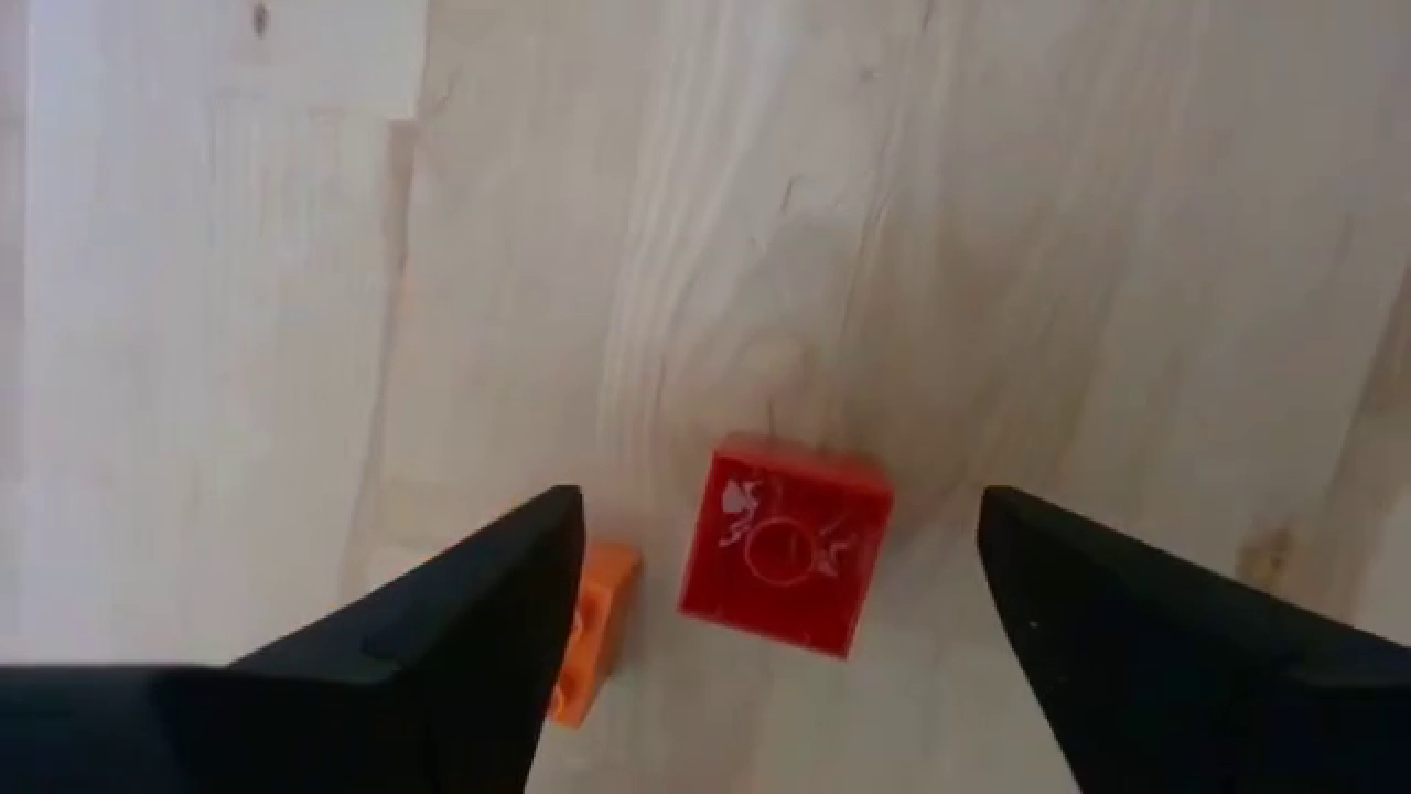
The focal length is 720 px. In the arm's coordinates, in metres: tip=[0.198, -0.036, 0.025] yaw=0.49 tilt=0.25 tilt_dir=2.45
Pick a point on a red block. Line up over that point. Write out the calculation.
Red block: pixel (796, 503)
Going straight down, the gripper lands at: (778, 512)
Gap right in the image ≈ 0.003 m
Gap up in the image ≈ 0.002 m
Image right, in the arm's axes = (cos(yaw), sin(yaw)) = (cos(0.49), sin(0.49)) = (0.882, 0.471)
Image up, in the arm's axes = (-sin(yaw), cos(yaw)) = (-0.471, 0.882)
Move = gap right × image right + gap up × image up = 0.003 × (0.882, 0.471) + 0.002 × (-0.471, 0.882) = (0.002, 0.003) m
New position = tip + move = (0.198, -0.036) + (0.002, 0.003) = (0.200, -0.033) m
Distance to move = √(0.002² + 0.003²) = 0.004 m
Lined up to begin with (within 0.02 m)? 0.004 < 0.02, so yes
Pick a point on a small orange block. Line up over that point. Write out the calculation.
Small orange block: pixel (609, 561)
Going straight down, the gripper lands at: (778, 512)
Gap right in the image ≈ -0.033 m
Gap up in the image ≈ -0.014 m
Image right, in the arm's axes = (cos(yaw), sin(yaw)) = (cos(0.49), sin(0.49)) = (0.882, 0.471)
Image up, in the arm's axes = (-sin(yaw), cos(yaw)) = (-0.471, 0.882)
Move = gap right × image right + gap up × image up = -0.033 × (0.882, 0.471) + (-0.014) × (-0.471, 0.882) = (-0.023, -0.028) m
New position = tip + move = (0.198, -0.036) + (-0.023, -0.028) = (0.175, -0.064) m
Distance to move = √((-0.023)² + (-0.028)²) = 0.036 m
Lined up to begin with (within 0.02 m)? 0.036 ≥ 0.02, so no
